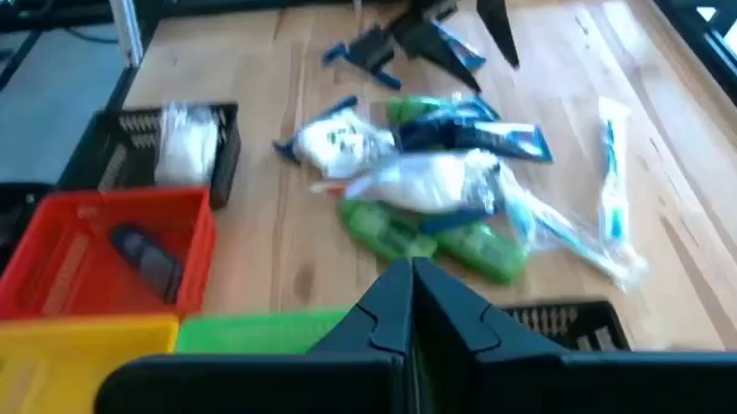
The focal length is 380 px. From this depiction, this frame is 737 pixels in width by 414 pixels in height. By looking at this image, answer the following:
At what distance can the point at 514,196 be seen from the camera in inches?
12.96

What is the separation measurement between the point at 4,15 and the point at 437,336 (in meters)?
0.813

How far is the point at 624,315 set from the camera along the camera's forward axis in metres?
0.304

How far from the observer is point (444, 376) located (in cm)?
7.3

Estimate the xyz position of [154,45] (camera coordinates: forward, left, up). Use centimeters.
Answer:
(54.9, 30.5, 23.0)

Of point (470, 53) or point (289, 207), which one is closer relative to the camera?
point (289, 207)

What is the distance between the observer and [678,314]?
30.0 centimetres

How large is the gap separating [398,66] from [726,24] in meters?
0.419

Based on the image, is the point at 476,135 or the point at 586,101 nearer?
the point at 476,135

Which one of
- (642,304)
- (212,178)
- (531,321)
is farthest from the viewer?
(212,178)

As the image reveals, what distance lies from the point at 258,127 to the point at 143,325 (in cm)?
24.9

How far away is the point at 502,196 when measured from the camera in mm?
331

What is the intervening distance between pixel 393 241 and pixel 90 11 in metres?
0.605

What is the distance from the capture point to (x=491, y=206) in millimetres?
329

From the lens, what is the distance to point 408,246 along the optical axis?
325mm

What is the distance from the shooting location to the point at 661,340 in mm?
291

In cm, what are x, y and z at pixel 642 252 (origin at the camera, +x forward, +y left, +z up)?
(33.0, -24.3, -4.0)

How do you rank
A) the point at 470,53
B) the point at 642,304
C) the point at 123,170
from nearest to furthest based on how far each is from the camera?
the point at 642,304 → the point at 123,170 → the point at 470,53

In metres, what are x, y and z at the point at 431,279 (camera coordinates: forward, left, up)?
(0.088, -0.014, -0.017)

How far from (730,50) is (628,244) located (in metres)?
0.305

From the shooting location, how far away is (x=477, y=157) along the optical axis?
322 mm

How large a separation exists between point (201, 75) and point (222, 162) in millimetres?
203

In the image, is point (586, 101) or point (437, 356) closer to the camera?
point (437, 356)
